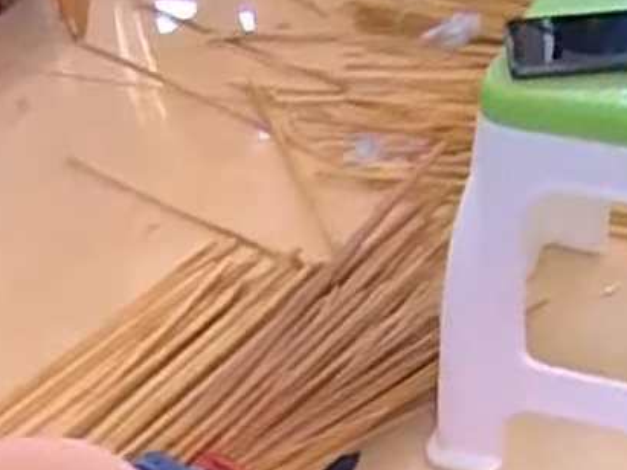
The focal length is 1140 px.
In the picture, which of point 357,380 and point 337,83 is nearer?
point 357,380

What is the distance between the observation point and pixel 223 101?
1.428 meters

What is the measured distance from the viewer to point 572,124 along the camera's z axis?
0.713 meters

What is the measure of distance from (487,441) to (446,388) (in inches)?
2.11

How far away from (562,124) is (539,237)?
409mm

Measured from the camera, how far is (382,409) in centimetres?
91.8

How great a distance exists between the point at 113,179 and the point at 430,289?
0.484 meters

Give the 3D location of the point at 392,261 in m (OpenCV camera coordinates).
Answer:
(0.073, 0.025, 1.051)

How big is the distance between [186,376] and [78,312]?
208 mm

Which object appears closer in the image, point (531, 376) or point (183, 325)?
point (531, 376)

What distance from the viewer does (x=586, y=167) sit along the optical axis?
72.5 cm

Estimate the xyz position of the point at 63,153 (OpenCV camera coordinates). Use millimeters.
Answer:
(-299, -96, 1411)

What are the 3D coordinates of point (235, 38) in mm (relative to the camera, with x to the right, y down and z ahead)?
(-104, -265, 1593)

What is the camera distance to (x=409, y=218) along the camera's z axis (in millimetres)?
1112

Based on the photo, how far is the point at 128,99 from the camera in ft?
4.884

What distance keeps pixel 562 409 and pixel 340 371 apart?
0.190 m

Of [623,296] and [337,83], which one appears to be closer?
[623,296]

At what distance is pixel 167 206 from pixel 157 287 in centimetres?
14.6

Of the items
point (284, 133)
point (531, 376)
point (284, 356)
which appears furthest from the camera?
point (284, 133)

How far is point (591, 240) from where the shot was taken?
1.126 meters

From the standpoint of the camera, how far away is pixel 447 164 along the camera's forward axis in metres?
1.177

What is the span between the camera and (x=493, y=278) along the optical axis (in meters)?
0.824

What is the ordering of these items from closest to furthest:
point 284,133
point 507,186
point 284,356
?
1. point 507,186
2. point 284,356
3. point 284,133
